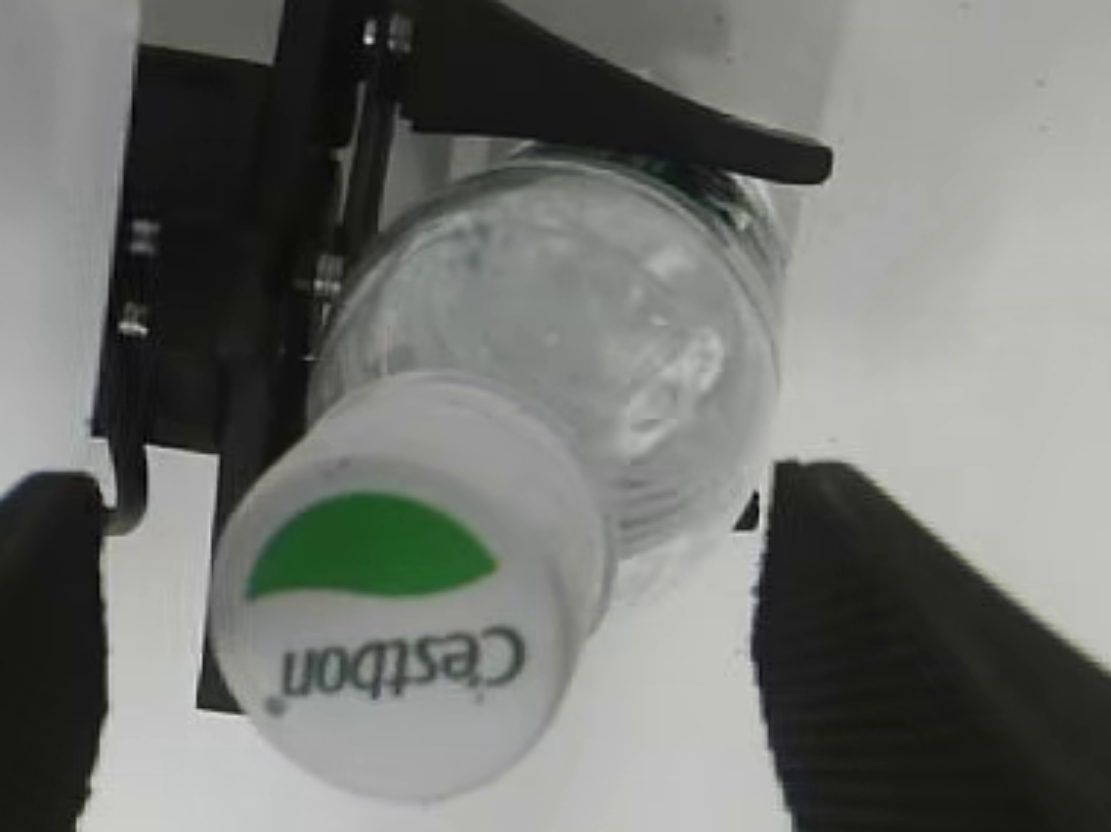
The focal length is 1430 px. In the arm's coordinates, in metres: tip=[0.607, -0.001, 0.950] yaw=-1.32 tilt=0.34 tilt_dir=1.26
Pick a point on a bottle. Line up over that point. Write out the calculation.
Bottle: pixel (549, 370)
Where the gripper would land: (436, 572)
Gap right in the picture ≈ 0.001 m
Gap up in the picture ≈ 0.004 m
Picture right, in the arm's axes = (cos(yaw), sin(yaw)) = (cos(-1.32), sin(-1.32)) = (0.248, -0.969)
Picture up, in the arm's axes = (-sin(yaw), cos(yaw)) = (0.969, 0.248)
Move = gap right × picture right + gap up × picture up = 0.001 × (0.248, -0.969) + 0.004 × (0.969, 0.248) = (0.004, 0.000) m
Goal = tip + move = (0.607, -0.001) + (0.004, 0.000) = (0.611, -0.001) m
Length of the move = √(0.004² + 0.000²) = 0.004 m
Already lined up (within 0.02 m)? 0.004 < 0.02, so yes
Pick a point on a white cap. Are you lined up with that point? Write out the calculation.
White cap: pixel (414, 572)
Where the gripper would land: (436, 572)
Gap right in the picture ≈ 0.002 m
Gap up in the picture ≈ 0.006 m
Picture right, in the arm's axes = (cos(yaw), sin(yaw)) = (cos(-1.32), sin(-1.32)) = (0.248, -0.969)
Picture up, in the arm's axes = (-sin(yaw), cos(yaw)) = (0.969, 0.248)
Move = gap right × picture right + gap up × picture up = 0.002 × (0.248, -0.969) + 0.006 × (0.969, 0.248) = (0.006, 0.000) m
Goal = tip + move = (0.607, -0.001) + (0.006, 0.000) = (0.613, -0.001) m
Length of the move = √(0.006² + 0.000²) = 0.006 m
Lined up (within 0.02 m)? 0.006 < 0.02, so yes
